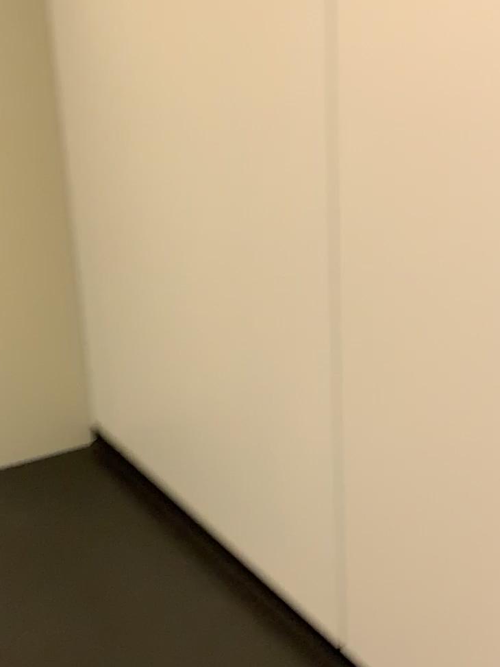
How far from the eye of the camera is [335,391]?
2.08m

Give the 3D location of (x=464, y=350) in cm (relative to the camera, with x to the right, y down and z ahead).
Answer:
(33, 3, 171)

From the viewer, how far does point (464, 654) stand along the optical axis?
1883mm

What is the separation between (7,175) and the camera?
3.01 meters

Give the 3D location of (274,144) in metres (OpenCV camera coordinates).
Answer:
(0.05, -0.36, 2.09)

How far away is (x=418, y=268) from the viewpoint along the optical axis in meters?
1.77

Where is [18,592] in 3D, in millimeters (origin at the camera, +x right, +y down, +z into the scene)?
(-555, 619, 2587)

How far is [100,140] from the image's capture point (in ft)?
9.31

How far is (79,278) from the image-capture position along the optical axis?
3170mm

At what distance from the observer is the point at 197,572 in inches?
105

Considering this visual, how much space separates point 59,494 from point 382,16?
1811 mm

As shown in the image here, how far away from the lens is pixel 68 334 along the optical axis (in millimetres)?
3268

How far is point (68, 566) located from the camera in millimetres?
2695

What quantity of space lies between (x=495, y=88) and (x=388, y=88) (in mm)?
251

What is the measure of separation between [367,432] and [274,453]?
1.30 ft
